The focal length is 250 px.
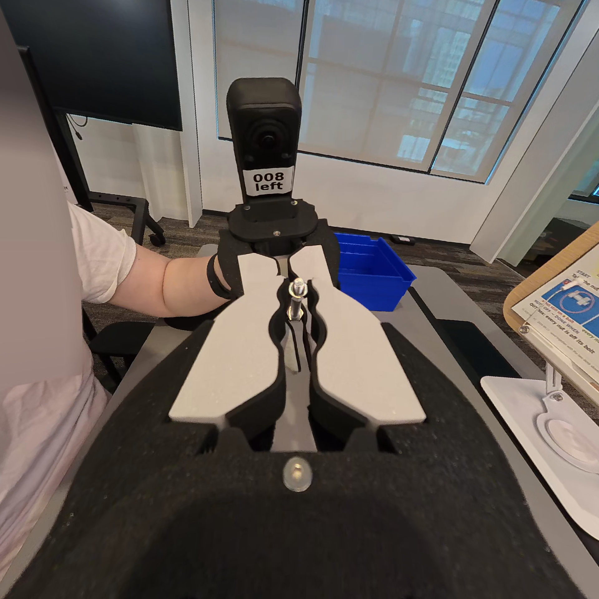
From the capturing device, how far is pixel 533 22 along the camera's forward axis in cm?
216.0

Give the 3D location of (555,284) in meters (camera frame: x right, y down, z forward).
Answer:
(0.373, -0.022, 0.366)

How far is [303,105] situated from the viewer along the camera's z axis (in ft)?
7.942

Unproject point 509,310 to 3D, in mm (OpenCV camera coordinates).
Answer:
(342, 19, 409)

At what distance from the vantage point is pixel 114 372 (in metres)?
0.762

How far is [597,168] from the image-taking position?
2903mm

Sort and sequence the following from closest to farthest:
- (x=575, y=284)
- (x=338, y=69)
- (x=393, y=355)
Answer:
(x=393, y=355), (x=575, y=284), (x=338, y=69)

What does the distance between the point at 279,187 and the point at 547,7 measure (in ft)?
12.103

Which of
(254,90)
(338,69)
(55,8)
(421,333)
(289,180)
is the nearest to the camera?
(254,90)

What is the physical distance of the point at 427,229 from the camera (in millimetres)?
3159

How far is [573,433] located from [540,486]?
12.6 centimetres

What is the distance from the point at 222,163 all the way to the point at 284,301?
2917 mm

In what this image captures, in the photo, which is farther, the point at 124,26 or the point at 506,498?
the point at 124,26

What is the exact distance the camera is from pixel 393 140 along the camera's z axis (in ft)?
8.681

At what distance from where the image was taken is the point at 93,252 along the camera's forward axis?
32.6 centimetres

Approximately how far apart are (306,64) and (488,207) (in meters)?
2.561

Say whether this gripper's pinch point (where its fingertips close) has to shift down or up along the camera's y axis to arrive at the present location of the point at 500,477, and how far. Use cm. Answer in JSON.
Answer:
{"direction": "down", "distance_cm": 4.7}

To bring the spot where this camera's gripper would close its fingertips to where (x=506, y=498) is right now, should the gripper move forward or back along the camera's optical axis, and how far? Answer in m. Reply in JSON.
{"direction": "back", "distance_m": 0.094}

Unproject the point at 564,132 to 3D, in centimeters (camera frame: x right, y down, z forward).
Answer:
(247.0, -155.7, 234.2)

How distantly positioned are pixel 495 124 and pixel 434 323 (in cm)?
323.9

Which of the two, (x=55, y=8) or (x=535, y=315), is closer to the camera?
(x=535, y=315)

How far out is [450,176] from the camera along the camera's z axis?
9.426 feet

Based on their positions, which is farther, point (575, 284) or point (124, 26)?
point (124, 26)

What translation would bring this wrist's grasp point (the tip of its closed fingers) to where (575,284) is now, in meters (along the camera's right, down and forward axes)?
(0.380, -0.010, 0.202)

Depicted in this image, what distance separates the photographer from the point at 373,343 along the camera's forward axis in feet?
0.281

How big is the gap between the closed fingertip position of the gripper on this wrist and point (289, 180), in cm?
10.7

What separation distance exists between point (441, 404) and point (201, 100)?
2994mm
